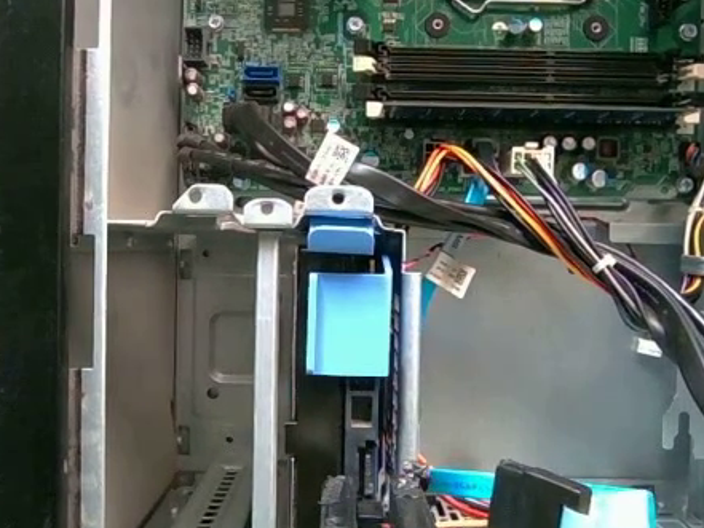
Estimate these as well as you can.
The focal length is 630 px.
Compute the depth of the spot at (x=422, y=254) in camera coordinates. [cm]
Estimated at 25.9 cm.

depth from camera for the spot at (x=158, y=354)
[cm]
Looks like 27.9 cm.

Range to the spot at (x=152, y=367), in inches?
Somewhere near 10.5 in.

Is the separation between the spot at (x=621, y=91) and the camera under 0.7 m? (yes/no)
yes

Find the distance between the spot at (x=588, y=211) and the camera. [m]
0.312 m.

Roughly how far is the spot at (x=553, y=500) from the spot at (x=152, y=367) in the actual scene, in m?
Approximately 0.197 m.

